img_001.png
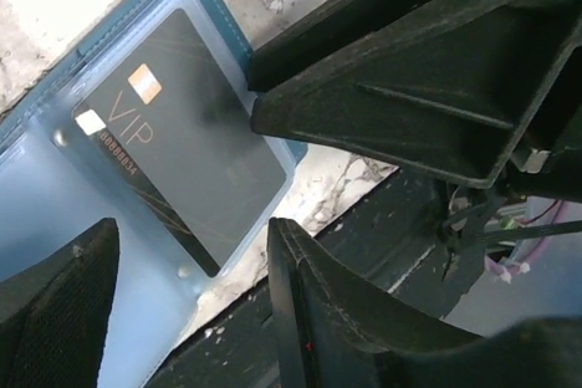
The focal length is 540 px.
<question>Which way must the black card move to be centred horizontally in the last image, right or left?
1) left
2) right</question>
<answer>2</answer>
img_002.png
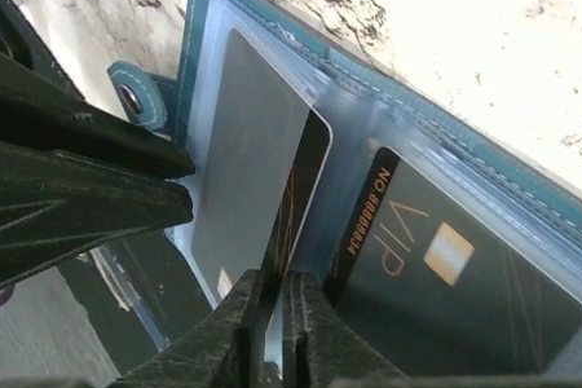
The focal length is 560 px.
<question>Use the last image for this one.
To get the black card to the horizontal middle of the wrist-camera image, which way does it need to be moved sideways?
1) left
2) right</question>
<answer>1</answer>
